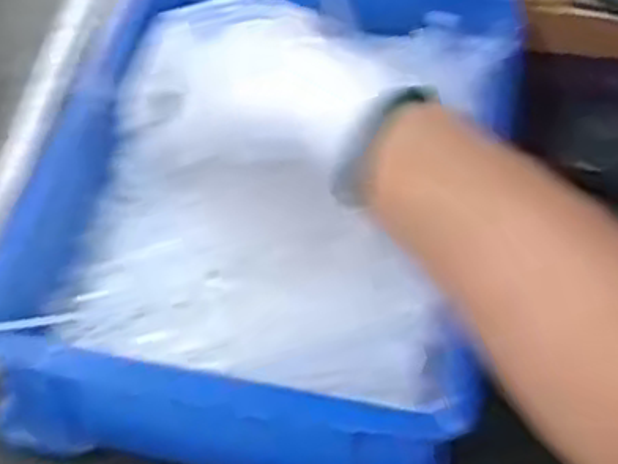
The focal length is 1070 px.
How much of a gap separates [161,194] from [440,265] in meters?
0.173

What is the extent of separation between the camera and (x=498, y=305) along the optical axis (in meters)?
0.396

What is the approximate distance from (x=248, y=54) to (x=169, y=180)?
10.2cm

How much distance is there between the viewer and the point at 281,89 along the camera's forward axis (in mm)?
435

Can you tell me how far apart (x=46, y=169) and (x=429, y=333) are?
20.6cm

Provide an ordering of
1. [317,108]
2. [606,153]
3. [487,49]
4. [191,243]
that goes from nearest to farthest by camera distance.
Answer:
[317,108] < [191,243] < [487,49] < [606,153]

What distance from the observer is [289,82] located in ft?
1.426

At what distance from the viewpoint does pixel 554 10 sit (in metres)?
0.650

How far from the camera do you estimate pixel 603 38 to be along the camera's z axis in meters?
0.637

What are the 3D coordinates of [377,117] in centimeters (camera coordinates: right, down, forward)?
(2.7, -4.4, 41.3)

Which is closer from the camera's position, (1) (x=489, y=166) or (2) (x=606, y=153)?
(1) (x=489, y=166)

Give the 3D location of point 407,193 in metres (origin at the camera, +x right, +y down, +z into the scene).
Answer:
(0.037, -0.015, 0.406)

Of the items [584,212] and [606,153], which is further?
[606,153]

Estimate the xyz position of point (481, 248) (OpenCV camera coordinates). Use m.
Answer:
(0.063, 0.006, 0.394)

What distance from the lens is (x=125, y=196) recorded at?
52.6cm

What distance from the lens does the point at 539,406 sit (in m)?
0.393

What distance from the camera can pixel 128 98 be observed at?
19.71 inches

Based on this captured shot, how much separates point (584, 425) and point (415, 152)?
115 millimetres

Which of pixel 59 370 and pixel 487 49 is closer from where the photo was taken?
pixel 59 370

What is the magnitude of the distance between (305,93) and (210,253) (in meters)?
0.117

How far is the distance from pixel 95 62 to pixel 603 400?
0.318m

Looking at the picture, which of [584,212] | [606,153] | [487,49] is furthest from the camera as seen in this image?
[606,153]

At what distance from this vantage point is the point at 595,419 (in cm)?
38.0
